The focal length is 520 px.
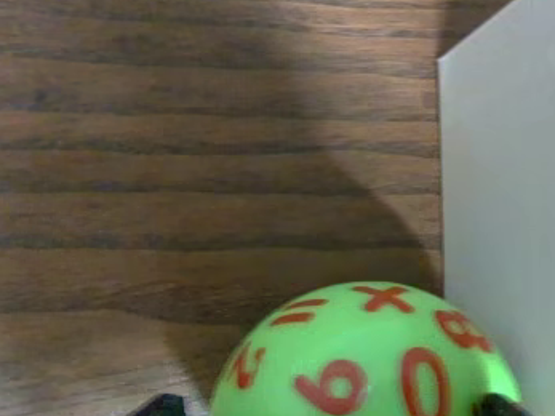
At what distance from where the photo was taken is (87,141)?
0.13 metres

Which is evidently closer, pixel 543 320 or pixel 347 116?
pixel 543 320

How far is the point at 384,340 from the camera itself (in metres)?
0.09

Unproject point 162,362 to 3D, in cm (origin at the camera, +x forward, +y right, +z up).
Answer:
(13.2, -2.9, -3.9)

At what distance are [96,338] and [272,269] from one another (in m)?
0.05

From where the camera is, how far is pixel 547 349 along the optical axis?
3.70 inches

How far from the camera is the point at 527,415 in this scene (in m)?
0.07

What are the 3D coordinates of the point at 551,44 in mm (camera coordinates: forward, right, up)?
(98, 53, 32)

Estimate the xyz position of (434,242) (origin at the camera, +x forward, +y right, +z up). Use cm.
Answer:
(14.6, 4.5, -1.0)

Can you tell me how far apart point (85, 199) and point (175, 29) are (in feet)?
0.16

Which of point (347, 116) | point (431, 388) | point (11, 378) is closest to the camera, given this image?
point (431, 388)

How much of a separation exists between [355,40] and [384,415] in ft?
0.35

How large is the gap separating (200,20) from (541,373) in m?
0.12

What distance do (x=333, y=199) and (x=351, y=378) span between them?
69 millimetres

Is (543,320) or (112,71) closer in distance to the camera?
(543,320)

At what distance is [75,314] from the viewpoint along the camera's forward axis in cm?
12.9

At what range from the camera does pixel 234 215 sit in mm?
138

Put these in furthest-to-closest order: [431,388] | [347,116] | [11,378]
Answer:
[347,116], [11,378], [431,388]

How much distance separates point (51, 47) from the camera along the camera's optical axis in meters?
0.14

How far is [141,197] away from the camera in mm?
135

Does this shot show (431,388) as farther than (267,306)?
No

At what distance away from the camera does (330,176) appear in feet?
0.47

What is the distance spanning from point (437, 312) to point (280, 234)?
5.6 centimetres
